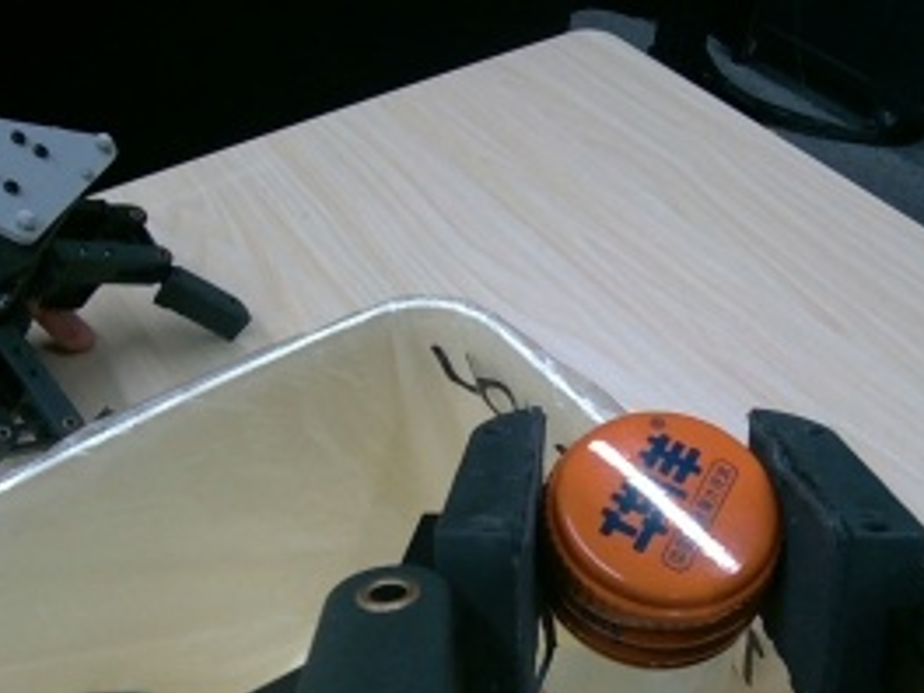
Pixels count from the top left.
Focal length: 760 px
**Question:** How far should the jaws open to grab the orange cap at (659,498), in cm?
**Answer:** Something like 2.5 centimeters.

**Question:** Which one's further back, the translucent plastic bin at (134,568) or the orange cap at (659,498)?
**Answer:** the translucent plastic bin

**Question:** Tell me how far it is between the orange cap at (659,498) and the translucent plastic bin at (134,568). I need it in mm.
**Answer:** About 164 millimeters, straight-line.

